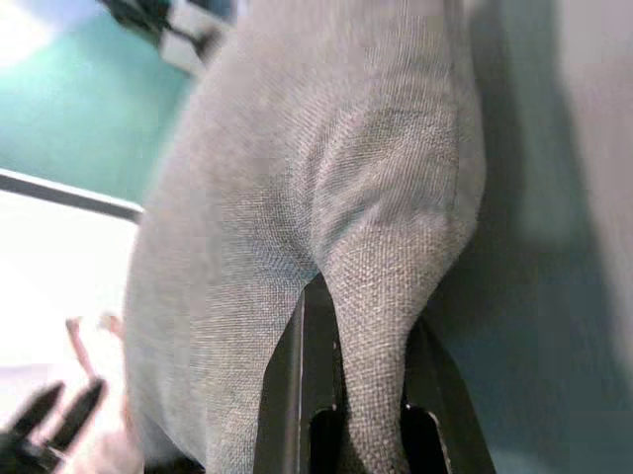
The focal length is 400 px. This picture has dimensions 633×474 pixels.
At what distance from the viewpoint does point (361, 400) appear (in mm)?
66

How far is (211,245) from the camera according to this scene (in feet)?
0.444

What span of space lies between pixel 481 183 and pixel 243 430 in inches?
3.54

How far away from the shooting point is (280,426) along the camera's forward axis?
6.3cm

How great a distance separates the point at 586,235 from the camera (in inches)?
5.96

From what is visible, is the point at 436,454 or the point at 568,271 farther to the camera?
the point at 568,271

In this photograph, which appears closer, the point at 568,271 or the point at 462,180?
the point at 462,180

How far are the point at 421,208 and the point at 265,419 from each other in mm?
51

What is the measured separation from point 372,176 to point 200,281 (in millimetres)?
75

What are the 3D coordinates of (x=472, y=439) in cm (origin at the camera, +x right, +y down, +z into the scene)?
(2.4, 3.2, 6.2)

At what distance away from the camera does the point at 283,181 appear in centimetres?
11.5

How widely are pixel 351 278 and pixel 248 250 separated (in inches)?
2.02

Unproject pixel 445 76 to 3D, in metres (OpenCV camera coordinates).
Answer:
(0.035, -0.043, 0.109)

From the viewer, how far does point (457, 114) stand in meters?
0.103

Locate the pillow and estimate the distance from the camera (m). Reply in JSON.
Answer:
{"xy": [337, 179], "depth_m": 0.098}

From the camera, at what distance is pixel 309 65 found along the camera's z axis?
0.421 feet

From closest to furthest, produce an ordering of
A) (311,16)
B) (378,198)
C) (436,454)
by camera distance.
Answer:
(436,454) → (378,198) → (311,16)

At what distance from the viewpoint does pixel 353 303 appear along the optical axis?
7.5cm
